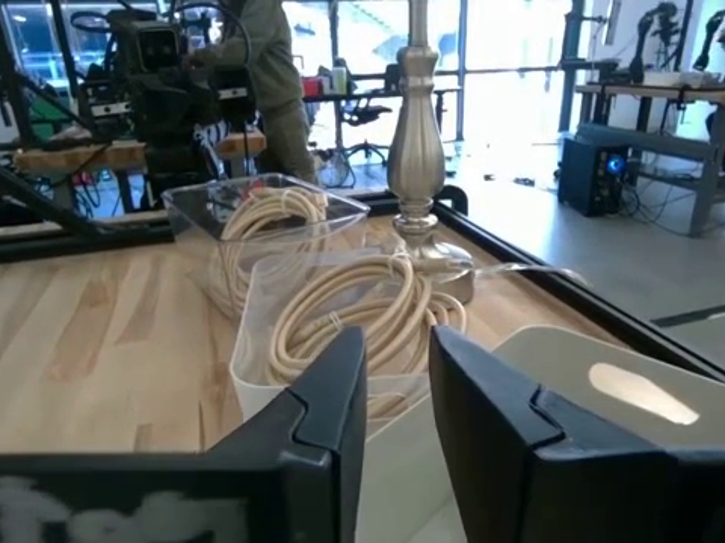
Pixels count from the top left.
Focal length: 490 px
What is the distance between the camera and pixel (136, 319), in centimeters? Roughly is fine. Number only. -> 51
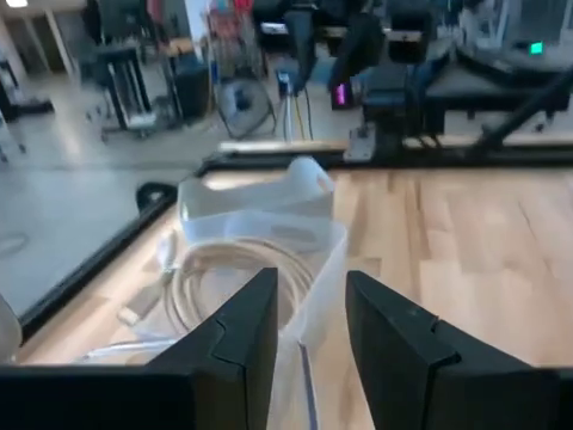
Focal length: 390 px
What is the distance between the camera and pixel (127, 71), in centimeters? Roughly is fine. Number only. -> 400
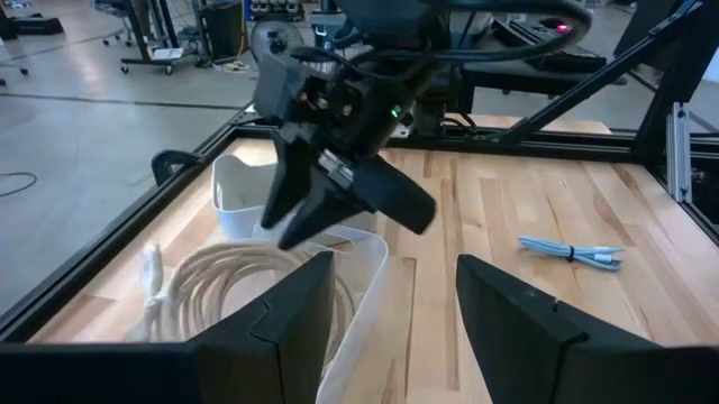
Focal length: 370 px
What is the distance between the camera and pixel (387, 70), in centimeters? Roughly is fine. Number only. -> 25
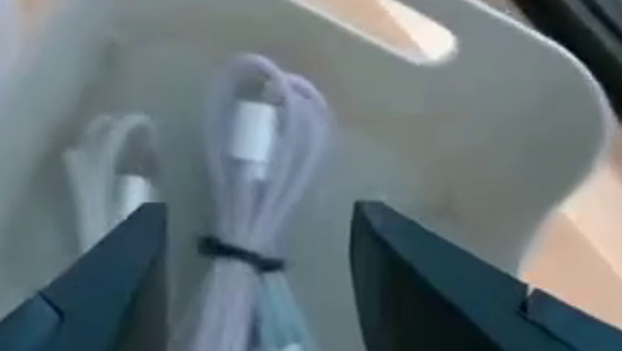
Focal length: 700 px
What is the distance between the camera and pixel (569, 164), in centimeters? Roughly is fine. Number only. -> 19
